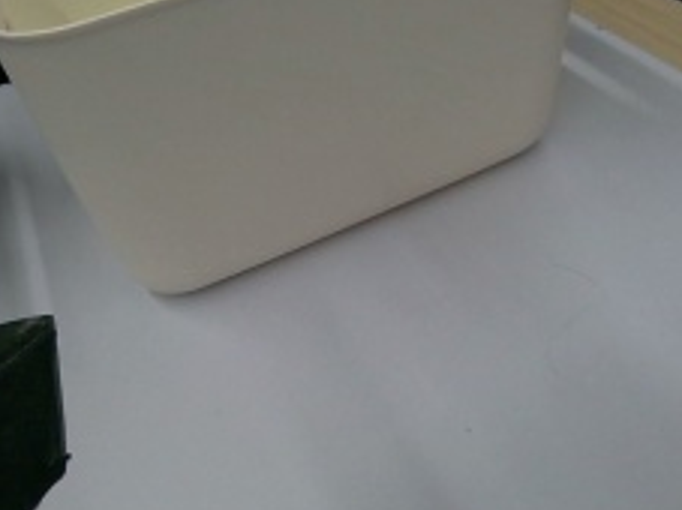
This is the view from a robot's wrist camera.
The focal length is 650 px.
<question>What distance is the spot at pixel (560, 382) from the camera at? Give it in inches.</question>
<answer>10.5</answer>
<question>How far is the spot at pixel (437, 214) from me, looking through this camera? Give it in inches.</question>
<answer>13.3</answer>
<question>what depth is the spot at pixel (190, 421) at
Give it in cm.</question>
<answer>27.0</answer>
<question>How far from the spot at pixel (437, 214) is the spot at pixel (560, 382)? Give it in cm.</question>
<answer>11.0</answer>
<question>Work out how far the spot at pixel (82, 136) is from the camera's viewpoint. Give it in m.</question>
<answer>0.238</answer>
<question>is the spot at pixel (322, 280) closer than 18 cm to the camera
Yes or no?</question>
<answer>No</answer>
